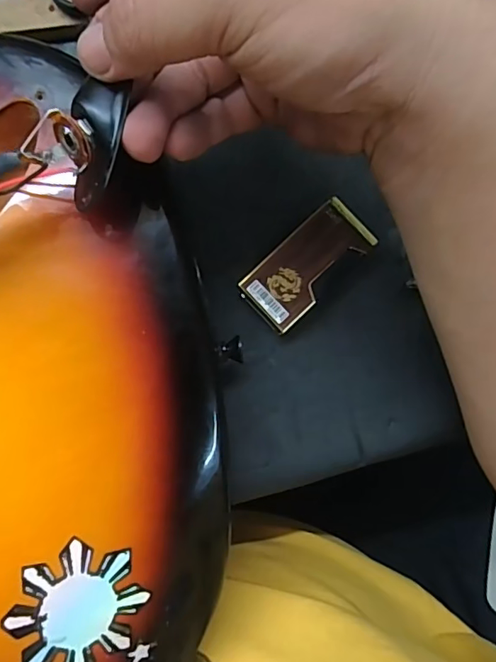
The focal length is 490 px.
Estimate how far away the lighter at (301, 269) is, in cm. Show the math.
Endpoints: (258, 312), (355, 216)
Actual size ~ 7.1 cm
Apparent size = sqrt((355 - 258)**2 + (312 - 216)**2) = 136 px
Depth = focal length * actual size / apparent size = 490 * 7.1 / 136 = 25.6 cm
